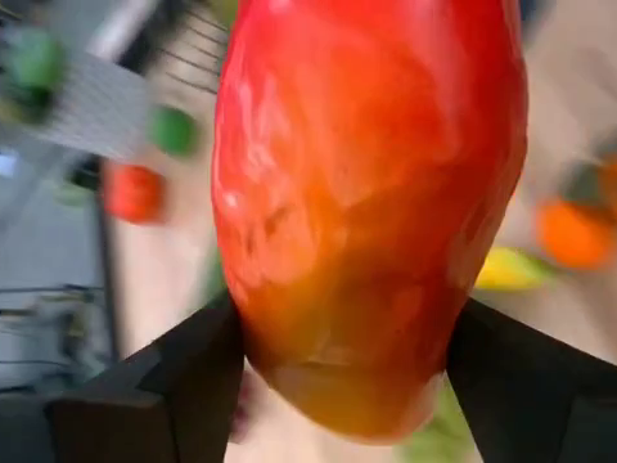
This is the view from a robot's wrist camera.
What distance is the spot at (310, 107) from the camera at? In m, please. 0.065 meters
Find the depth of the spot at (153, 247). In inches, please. 22.4 inches
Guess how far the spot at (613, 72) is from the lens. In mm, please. 253 millimeters
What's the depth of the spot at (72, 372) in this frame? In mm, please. 2446 millimeters
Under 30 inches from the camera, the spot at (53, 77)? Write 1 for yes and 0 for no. 1
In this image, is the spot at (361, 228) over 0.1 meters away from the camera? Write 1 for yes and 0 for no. 0
